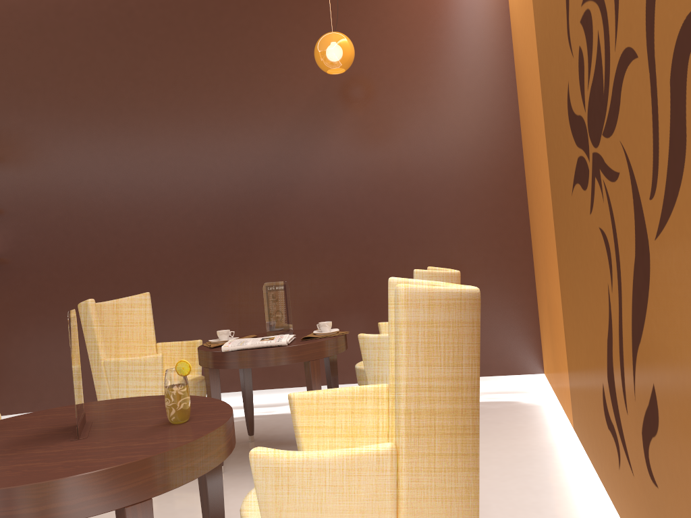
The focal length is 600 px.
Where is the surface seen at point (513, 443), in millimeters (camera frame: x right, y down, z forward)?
(934, 1027, 3331)

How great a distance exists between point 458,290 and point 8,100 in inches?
196

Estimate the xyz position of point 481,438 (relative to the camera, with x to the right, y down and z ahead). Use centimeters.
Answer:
(79, 104, 348)

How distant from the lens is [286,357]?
10.2 ft

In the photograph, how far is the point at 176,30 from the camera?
510 cm

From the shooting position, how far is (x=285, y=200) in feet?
16.4

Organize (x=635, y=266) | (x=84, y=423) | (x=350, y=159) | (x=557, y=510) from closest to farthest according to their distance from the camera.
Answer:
(x=635, y=266) < (x=84, y=423) < (x=557, y=510) < (x=350, y=159)

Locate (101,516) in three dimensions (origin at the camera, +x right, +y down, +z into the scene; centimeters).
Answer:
(-115, 121, 282)

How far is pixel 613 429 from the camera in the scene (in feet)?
6.81

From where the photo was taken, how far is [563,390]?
3442 mm

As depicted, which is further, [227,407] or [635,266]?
[227,407]

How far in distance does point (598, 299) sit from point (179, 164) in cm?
388

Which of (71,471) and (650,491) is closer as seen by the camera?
(71,471)

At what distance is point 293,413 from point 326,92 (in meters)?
3.60

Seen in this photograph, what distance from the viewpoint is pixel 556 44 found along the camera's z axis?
252 centimetres

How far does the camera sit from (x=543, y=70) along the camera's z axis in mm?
3004

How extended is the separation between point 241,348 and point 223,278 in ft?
6.61

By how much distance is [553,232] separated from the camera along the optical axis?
3.22m

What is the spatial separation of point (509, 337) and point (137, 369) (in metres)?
2.80

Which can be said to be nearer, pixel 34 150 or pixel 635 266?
pixel 635 266

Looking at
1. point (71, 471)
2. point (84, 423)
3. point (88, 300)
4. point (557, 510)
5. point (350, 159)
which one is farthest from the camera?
point (350, 159)

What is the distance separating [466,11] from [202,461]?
4.30m

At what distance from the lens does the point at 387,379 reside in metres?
3.32
